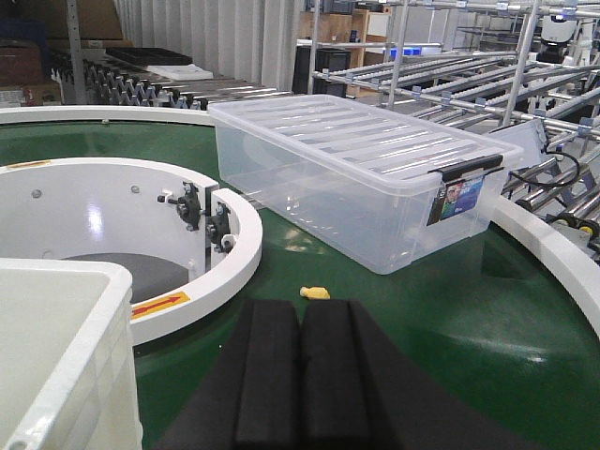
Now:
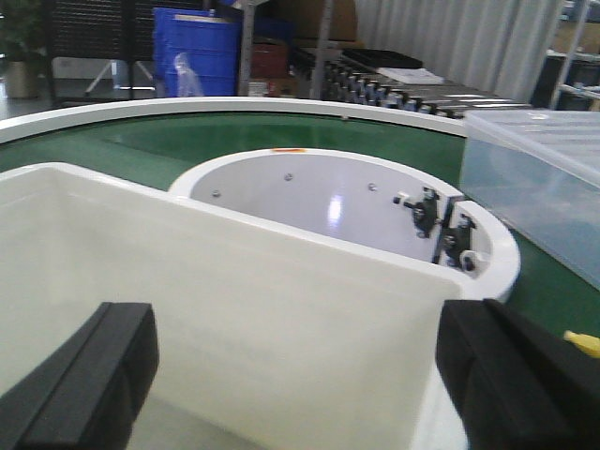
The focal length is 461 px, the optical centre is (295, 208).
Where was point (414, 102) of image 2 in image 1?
[185, 98]
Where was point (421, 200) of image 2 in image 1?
[183, 194]
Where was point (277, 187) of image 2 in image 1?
[25, 206]
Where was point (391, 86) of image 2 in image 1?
[161, 84]
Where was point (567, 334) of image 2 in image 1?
[302, 290]
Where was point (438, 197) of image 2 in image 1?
[196, 189]
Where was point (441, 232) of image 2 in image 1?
[205, 222]
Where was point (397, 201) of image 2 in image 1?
[162, 199]
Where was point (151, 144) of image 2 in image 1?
out of view
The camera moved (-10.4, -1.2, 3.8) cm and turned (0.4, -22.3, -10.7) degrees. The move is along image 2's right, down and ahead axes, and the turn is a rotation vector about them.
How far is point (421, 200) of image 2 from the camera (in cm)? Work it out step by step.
Match in image 1: (183, 194)
Lens distortion: small
Without the rotation = (183, 194) rotated by (-0.4, 22.3, 10.7) degrees = (368, 194)
Parallax in x = 368 − 421 = -53 px
Pixels from centre = 368 − 295 = 73 px
Depth = (focal length × move right − pixels from centre × move ahead) ÷ parallax = (461 × (-10.4) − 73 × 3.8) ÷ (-53) = (-4794.4 − 277.4) ÷ (-53) = -5071.8 ÷ (-53) = 95.7 cm
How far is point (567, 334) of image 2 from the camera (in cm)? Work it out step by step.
Match in image 1: (302, 290)
Lens distortion: small
Without the rotation = (302, 290) rotated by (-0.4, 22.3, 10.7) degrees = (473, 318)
Parallax in x = 473 − 567 = -94 px
Pixels from centre = 473 − 295 = 178 px
Depth = (focal length × move right − pixels from centre × move ahead) ÷ parallax = (461 × (-10.4) − 178 × 3.8) ÷ (-94) = (-4794.4 − 676.4) ÷ (-94) = -5470.8 ÷ (-94) = 58.2 cm
